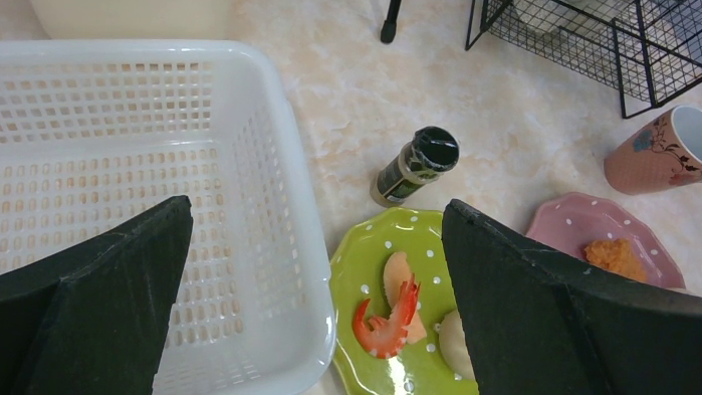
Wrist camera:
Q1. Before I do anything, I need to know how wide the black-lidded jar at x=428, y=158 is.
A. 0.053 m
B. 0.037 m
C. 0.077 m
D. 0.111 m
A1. B

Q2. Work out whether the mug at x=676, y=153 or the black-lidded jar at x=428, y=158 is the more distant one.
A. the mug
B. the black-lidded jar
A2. A

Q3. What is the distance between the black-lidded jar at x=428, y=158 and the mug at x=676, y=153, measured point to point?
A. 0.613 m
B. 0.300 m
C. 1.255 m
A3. B

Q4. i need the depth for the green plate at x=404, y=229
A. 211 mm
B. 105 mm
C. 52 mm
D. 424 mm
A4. D

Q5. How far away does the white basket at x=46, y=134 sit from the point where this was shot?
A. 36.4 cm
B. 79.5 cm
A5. A

